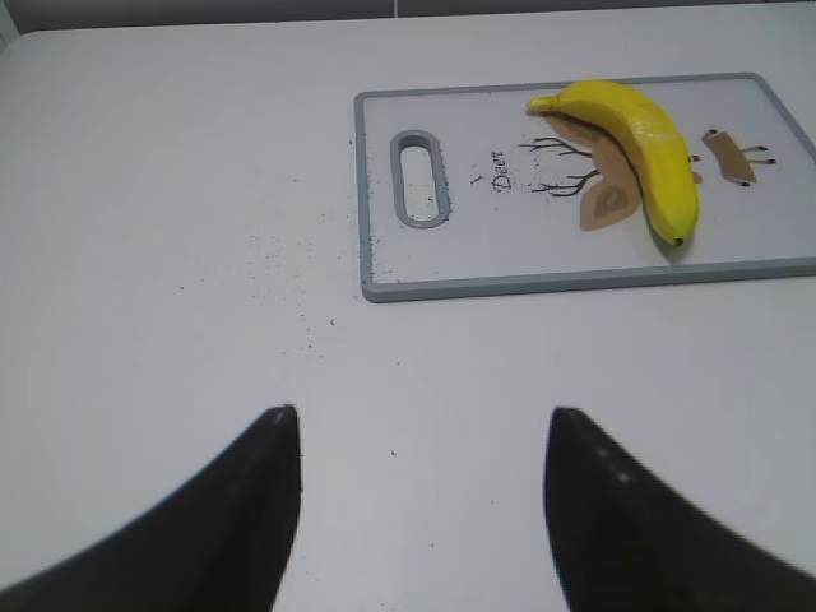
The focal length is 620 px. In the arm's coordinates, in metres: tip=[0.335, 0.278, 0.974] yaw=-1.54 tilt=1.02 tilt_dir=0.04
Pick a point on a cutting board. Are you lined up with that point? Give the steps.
Cutting board: pixel (531, 209)
Going straight down, the gripper lands: below the picture
Offset right in the picture ≈ 0.079 m
Offset up in the picture ≈ 0.278 m
Picture right, in the arm's axes = (cos(yaw), sin(yaw)) = (cos(-1.54), sin(-1.54)) = (0.031, -1.000)
Picture up, in the arm's axes = (-sin(yaw), cos(yaw)) = (1.000, 0.031)
Move = offset right × picture right + offset up × picture up = 0.079 × (0.031, -1.000) + 0.278 × (1.000, 0.031) = (0.280, -0.070) m
New position = tip + move = (0.335, 0.278) + (0.280, -0.070) = (0.615, 0.208) m
Length of the move = √(0.280² + (-0.070)²) = 0.289 m
Lined up (within 0.02 m)? 0.289 ≥ 0.02, so no
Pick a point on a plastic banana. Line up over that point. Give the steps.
Plastic banana: pixel (653, 145)
Going straight down, the gripper lands: below the picture
Offset right in the picture ≈ 0.165 m
Offset up in the picture ≈ 0.310 m
Picture right, in the arm's axes = (cos(yaw), sin(yaw)) = (cos(-1.54), sin(-1.54)) = (0.031, -1.000)
Picture up, in the arm's axes = (-sin(yaw), cos(yaw)) = (1.000, 0.031)
Move = offset right × picture right + offset up × picture up = 0.165 × (0.031, -1.000) + 0.310 × (1.000, 0.031) = (0.315, -0.155) m
New position = tip + move = (0.335, 0.278) + (0.315, -0.155) = (0.650, 0.123) m
Length of the move = √(0.315² + (-0.155)²) = 0.351 m
Lined up to begin with (within 0.02 m)? 0.351 ≥ 0.02, so no
